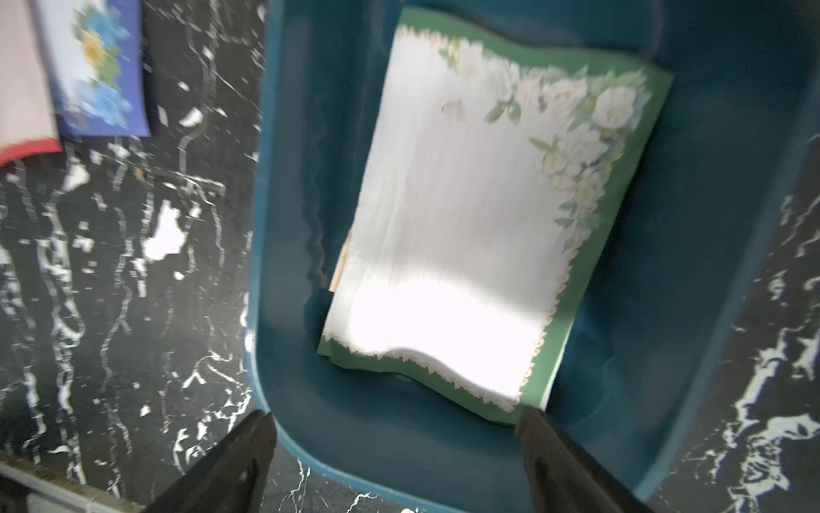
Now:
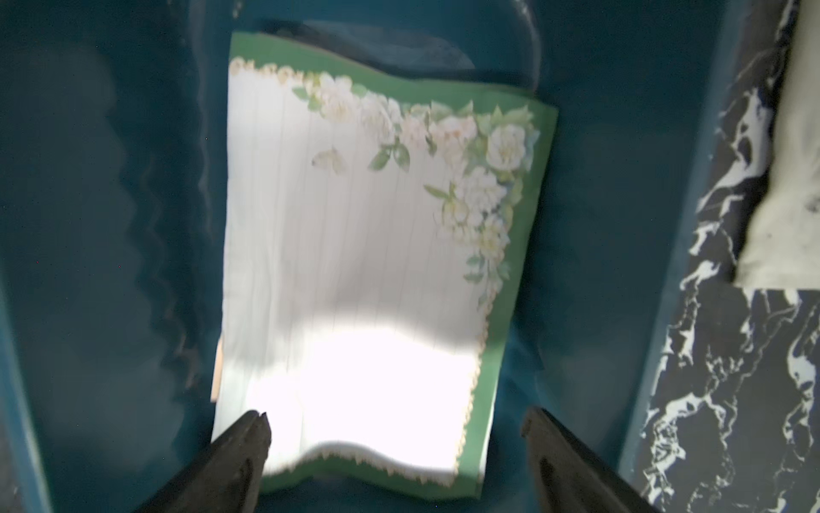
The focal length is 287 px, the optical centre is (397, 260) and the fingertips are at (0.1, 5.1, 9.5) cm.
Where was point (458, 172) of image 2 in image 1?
[563, 128]
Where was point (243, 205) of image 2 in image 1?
[384, 138]
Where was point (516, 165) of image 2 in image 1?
[622, 124]
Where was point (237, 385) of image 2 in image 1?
[353, 278]
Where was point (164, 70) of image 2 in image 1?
[352, 34]
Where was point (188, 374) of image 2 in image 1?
[319, 261]
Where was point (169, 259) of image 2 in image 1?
[323, 170]
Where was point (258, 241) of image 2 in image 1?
[391, 166]
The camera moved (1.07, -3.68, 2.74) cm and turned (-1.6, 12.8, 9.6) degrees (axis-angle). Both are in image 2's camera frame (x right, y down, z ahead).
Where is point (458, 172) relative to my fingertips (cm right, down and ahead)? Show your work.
In image 1: (563, 128)
Lens distortion: small
Corrected for the turn = (563, 128) rotated by (1.6, -12.8, -9.6) degrees = (466, 111)
Parallax in y = 111 - 172 = -61 px
Pixels from centre = 111 - 260 = -149 px
Depth = (focal length · move down - pixels from centre · move ahead) / parallax = (287 · (-3.68) - (-149) · 2.74) / (-61) = (-1056.16 - (-408.26)) / (-61) = -647.9 / (-61) = 10.6 cm
Right of the camera ≈ 2.3 cm
Down from the camera ≈ -3.0 cm
Offset = (right, down, depth) - fingertips = (2.3, -3.0, 10.6) - (0.1, 5.1, 9.5) = (2.2, -8.1, 1.1) cm
Between the fingers? no
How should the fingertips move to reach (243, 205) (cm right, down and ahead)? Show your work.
In image 1: (384, 138)
Lens distortion: small, but non-square pixels can throw off triangulation
Depth by eye ≈ 10.5 cm
Right of the camera = (x - centre x) · depth / focal length = (243 - 397) · 10.5 / 287 = -5.6 cm
Down from the camera = (y - centre y) · depth / focal length = (205 - 260) · 10.5 / 287 = -2.0 cm
Offset = (right, down, depth) - fingertips = (-5.6, -2.0, 10.5) - (0.1, 5.1, 9.5) = (-5.7, -7.1, 1.0) cm
Between the fingers? no
